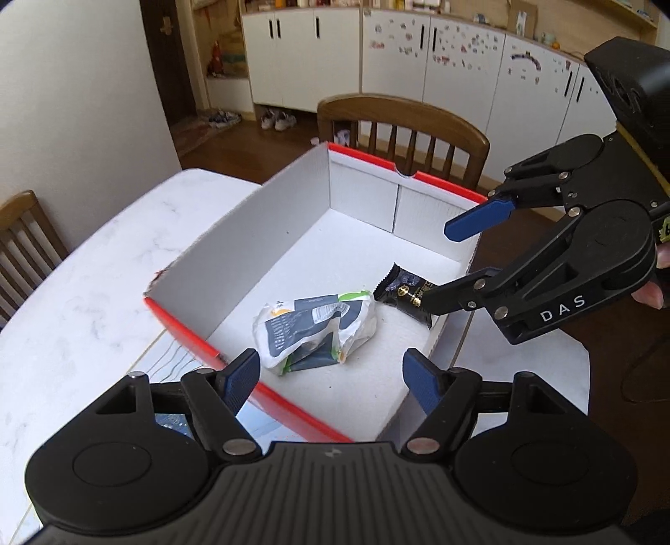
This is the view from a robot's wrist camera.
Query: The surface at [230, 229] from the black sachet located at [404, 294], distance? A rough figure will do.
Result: Around 0.18 meters
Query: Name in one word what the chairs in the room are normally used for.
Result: Sitting
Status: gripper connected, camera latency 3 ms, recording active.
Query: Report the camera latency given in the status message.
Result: The camera latency is 3 ms.
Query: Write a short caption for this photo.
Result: Gripper jaws surround an open box holding two wrapped items on a marble-patterned table.
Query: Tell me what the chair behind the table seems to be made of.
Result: The chair seems to be made of brown wood.
